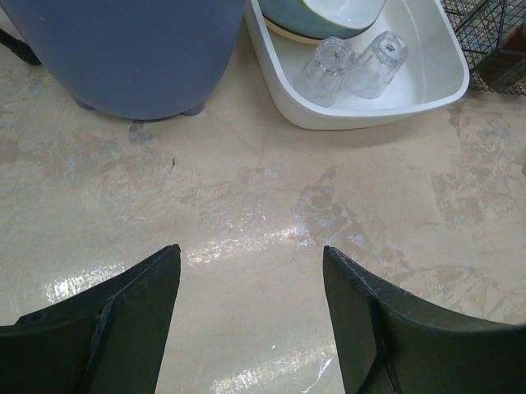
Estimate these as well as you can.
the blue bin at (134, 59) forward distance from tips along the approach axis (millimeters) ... 168
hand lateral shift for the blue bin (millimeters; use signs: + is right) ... -96
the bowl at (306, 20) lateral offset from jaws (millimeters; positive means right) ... 57
